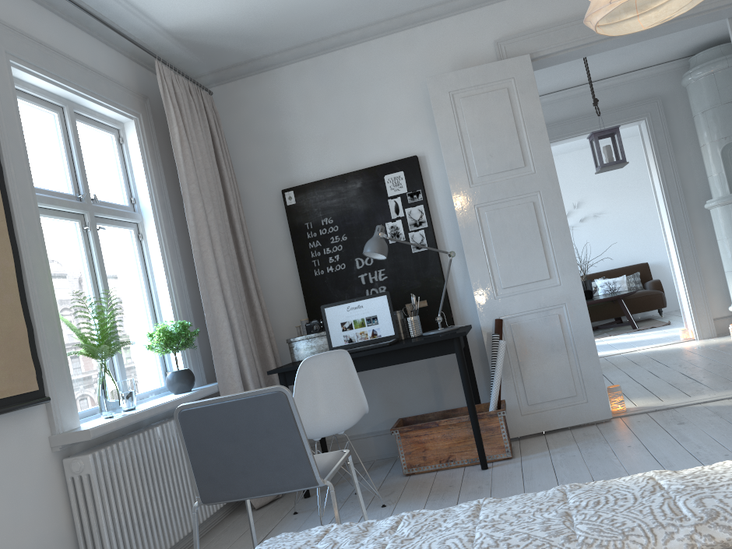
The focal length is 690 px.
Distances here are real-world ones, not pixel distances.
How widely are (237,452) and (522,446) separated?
2283 millimetres

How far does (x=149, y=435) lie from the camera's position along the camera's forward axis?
3.17 metres

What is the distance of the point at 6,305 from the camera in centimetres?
259

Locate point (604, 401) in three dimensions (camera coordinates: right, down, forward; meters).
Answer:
(1.47, 0.78, 4.26)

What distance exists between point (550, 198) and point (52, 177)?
285cm

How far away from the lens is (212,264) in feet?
13.2

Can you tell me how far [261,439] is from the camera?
7.51 feet

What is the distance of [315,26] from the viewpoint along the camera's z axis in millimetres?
4414

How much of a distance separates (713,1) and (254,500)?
13.2ft

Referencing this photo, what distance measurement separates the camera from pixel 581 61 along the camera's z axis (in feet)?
21.0

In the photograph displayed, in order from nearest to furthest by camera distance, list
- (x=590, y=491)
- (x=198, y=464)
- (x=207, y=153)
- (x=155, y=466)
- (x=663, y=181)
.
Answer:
(x=590, y=491) < (x=198, y=464) < (x=155, y=466) < (x=207, y=153) < (x=663, y=181)

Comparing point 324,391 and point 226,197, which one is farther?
point 226,197

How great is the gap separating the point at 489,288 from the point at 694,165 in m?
3.96

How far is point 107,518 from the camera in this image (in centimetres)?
273

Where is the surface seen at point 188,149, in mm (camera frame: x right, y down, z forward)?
(-1042, -733, 4038)

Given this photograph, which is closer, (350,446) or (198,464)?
(198,464)

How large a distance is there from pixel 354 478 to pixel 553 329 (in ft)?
6.75

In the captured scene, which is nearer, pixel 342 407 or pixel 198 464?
pixel 198 464

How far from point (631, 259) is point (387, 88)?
758 cm

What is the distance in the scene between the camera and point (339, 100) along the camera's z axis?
469cm

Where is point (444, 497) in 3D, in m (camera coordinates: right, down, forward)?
(0.39, 1.10, 3.39)

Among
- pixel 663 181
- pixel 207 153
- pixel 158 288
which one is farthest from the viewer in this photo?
pixel 663 181

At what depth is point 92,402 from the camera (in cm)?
323
